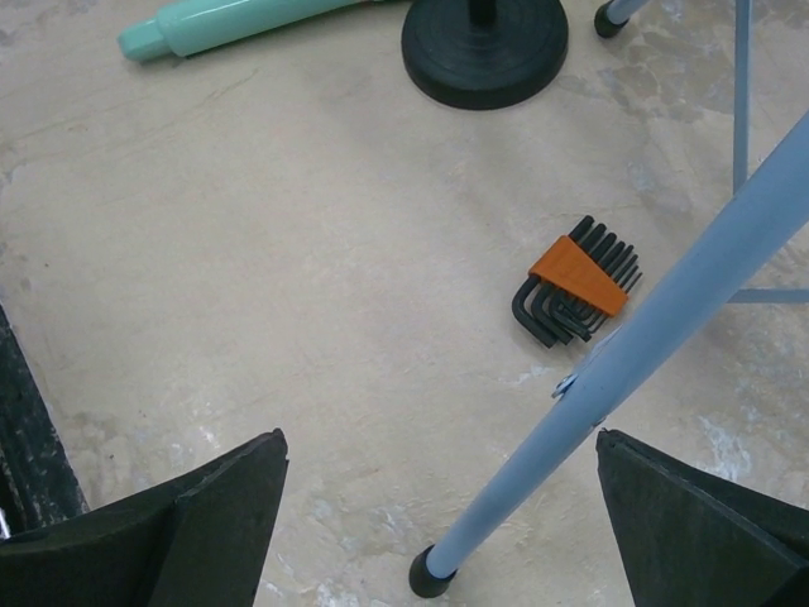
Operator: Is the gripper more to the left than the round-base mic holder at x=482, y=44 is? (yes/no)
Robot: Yes.
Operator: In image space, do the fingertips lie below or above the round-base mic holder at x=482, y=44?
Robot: Below.
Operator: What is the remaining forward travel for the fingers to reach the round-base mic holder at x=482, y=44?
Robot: 28.2 centimetres.
